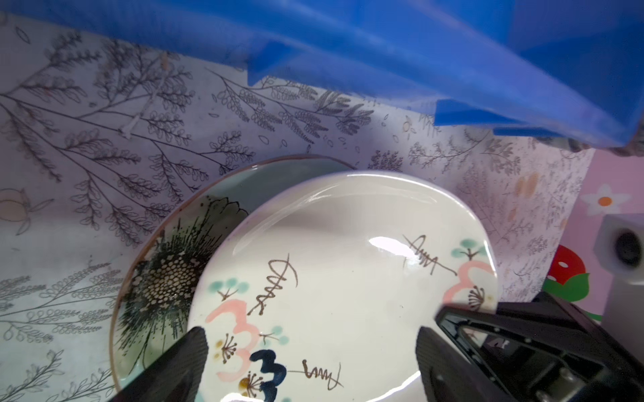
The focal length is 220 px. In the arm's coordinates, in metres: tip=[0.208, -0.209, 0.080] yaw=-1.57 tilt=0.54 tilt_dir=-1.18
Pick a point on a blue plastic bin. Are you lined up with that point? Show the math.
Blue plastic bin: pixel (531, 67)
Spot straight below the gripper: (272, 282)
Gap right in the picture ≈ 0.066 m
Gap up in the picture ≈ 0.098 m
Picture right, in the arm's axes = (cos(yaw), sin(yaw)) = (cos(-1.57), sin(-1.57)) = (0.001, -1.000)
Picture up, in the arm's axes = (-sin(yaw), cos(yaw)) = (1.000, 0.001)
Move = gap right * picture right + gap up * picture up = 0.066 * (0.001, -1.000) + 0.098 * (1.000, 0.001) = (0.098, -0.066) m
Goal = tip + move = (0.208, -0.209) + (0.098, -0.066) = (0.306, -0.275) m
Distance to move = sqrt(0.098^2 + (-0.066)^2) = 0.118 m
Lined up (within 0.02 m)? 0.118 >= 0.02, so no
